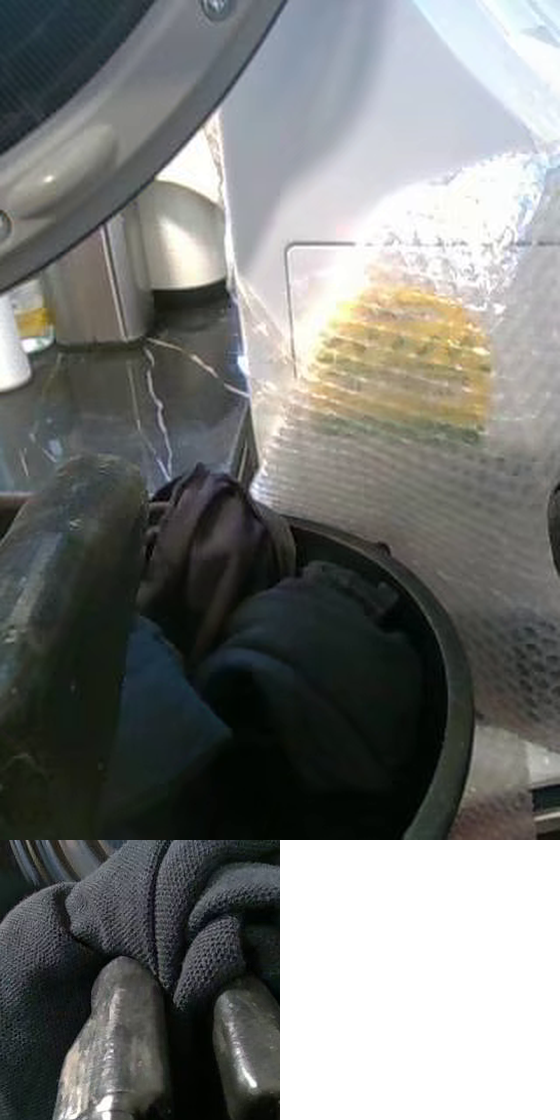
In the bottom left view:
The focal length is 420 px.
### From this vantage point, how far off is the cloth at pixel x=236, y=917?
A. 10.4 cm B. 14.7 cm C. 7.4 cm
C.

### In this picture, how far from the camera is pixel x=210, y=888?
A. 2.2 cm B. 4.1 cm C. 7.7 cm D. 14.7 cm
C.

### Guess how far pixel x=125, y=1011 is from the lens.
A. 6.7 cm B. 12.8 cm C. 3.5 cm D. 24.3 cm
A.

### What's the distance to pixel x=269, y=1030 from the camera position?
A. 3.8 cm B. 6.6 cm
B.

